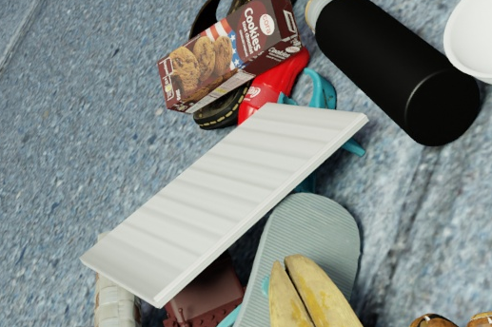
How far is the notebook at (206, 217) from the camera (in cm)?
67.4
